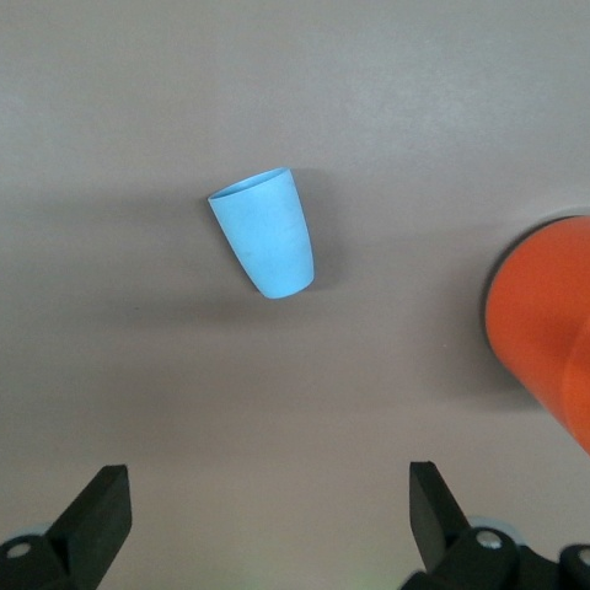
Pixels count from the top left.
Query: Which way, right or left, should you tell someone standing in front of the camera and facing it to turn so the orange can at pixel <589, 301> is straight ahead?
Result: Left.
Query: Taking horizontal pixel position as a number rising toward the right, does the orange can at pixel <589, 301> score lower than the small light blue cup at pixel <258, 212>?
Result: No.
